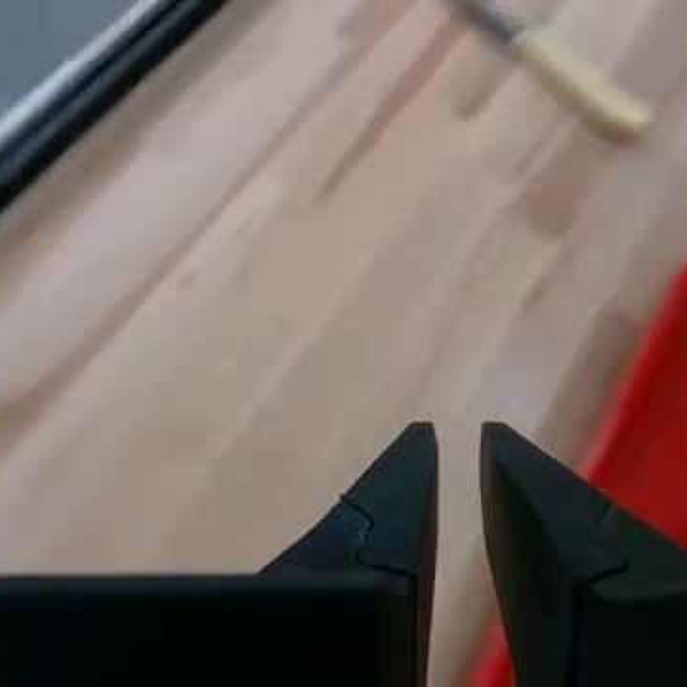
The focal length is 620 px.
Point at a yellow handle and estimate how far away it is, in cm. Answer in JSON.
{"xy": [609, 104], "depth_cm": 42.5}
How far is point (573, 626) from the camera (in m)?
0.06
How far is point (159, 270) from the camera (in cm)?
35.0
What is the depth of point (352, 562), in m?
0.06
